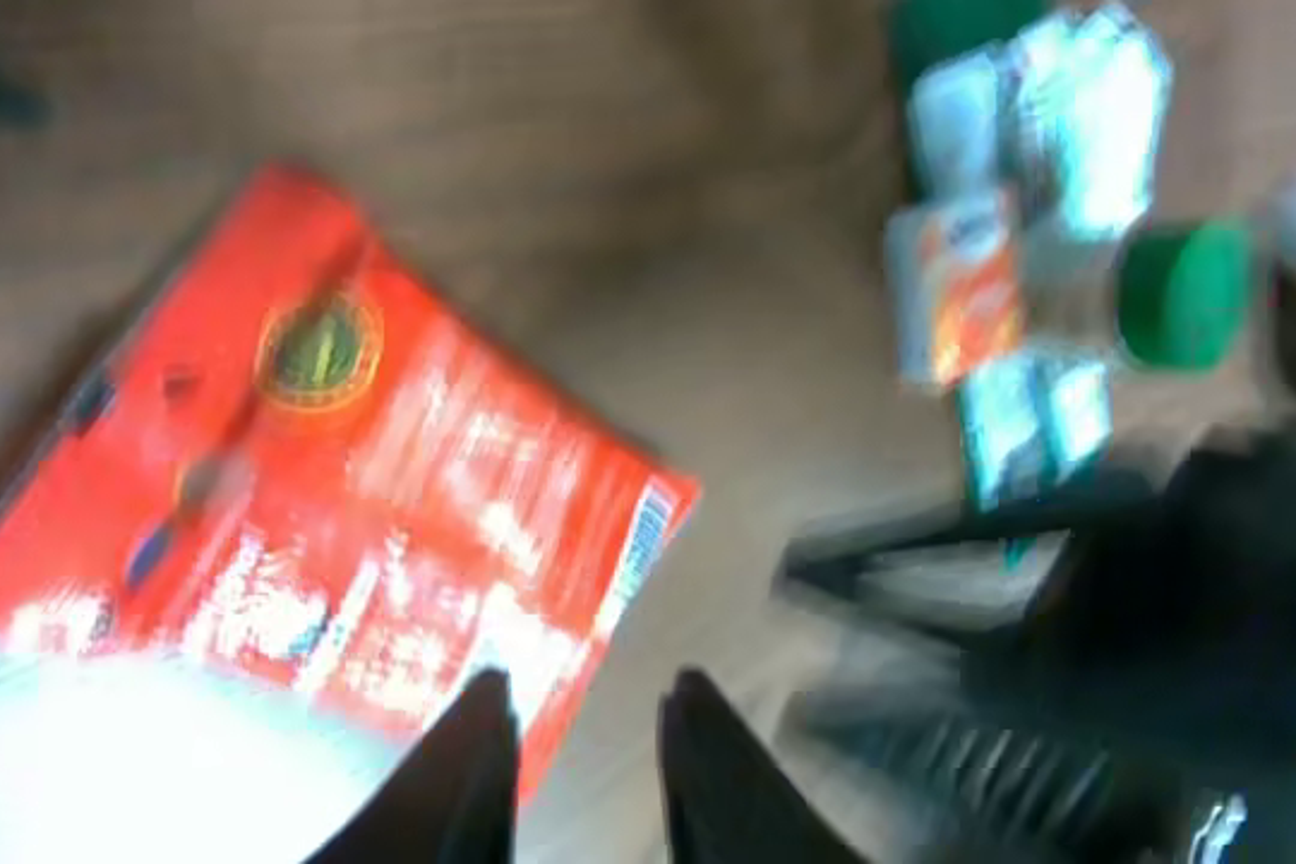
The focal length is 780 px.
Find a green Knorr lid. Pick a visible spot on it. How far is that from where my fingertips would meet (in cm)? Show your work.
Where the fingertips would meet: at (574, 708), depth ≈ 9.5 cm
Green Knorr lid: at (1182, 308), depth ≈ 32.1 cm
Ahead = object depth − fingertip depth = 32.1 − 9.5 = 22.6 cm
Right of the fingertips ≈ 25.1 cm
Down from the fingertips ≈ -8.6 cm
Total distance = √(ahead² + right² + down²) = √(22.6² + 25.1² + (-8.6)²) = 34.9 cm
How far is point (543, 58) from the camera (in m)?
0.230
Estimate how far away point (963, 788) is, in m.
0.142
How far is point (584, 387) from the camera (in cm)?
25.0
